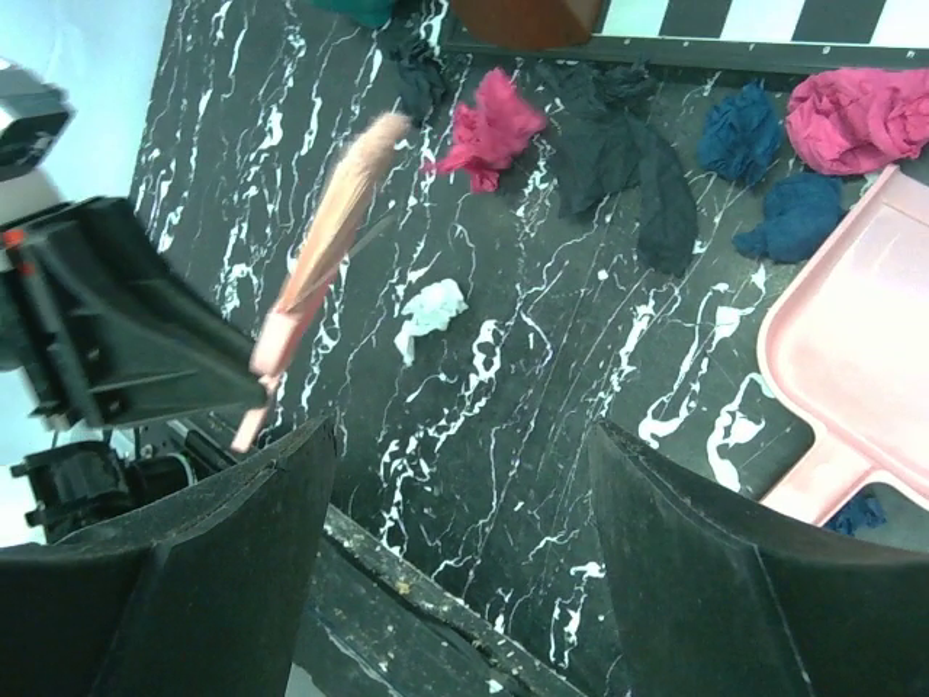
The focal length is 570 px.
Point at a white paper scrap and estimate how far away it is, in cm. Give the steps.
Position in the image: (433, 311)
Endpoints: (397, 346), (457, 284)
Size in pixels = √((457 − 397)² + (346 − 284)²) = 86 px
Actual size ≈ 6.6 cm
Depth = focal length × actual size ÷ size in pixels = 570 × 6.6 ÷ 86 = 43.7 cm
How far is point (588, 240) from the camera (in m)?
0.371
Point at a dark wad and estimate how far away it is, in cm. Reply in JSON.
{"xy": [632, 153], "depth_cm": 34.7}
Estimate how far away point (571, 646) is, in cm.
37.1
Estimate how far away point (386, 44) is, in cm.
46.8
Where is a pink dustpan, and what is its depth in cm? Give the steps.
Position in the image: (857, 350)
Endpoints: (842, 221), (842, 506)
Size in pixels = 506 − 221 = 285 px
Actual size ≈ 13.8 cm
Depth = focal length × actual size ÷ size in pixels = 570 × 13.8 ÷ 285 = 27.6 cm
